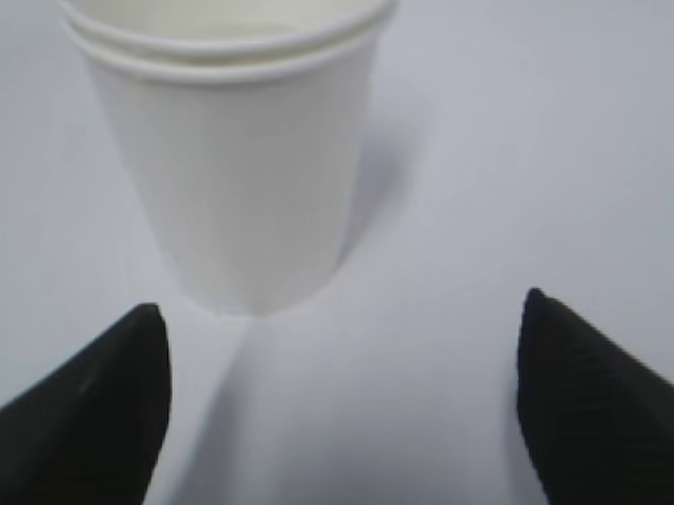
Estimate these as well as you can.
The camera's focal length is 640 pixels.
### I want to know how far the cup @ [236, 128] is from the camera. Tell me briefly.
Relative to the camera, the cup @ [236, 128] sits at a depth of 130 mm.

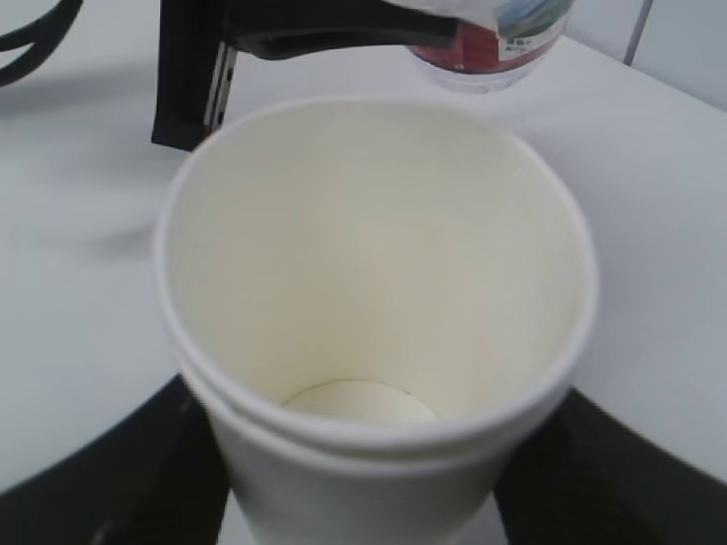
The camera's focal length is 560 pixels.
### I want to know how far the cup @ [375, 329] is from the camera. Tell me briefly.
Relative to the camera, the cup @ [375, 329] sits at a depth of 139 mm.

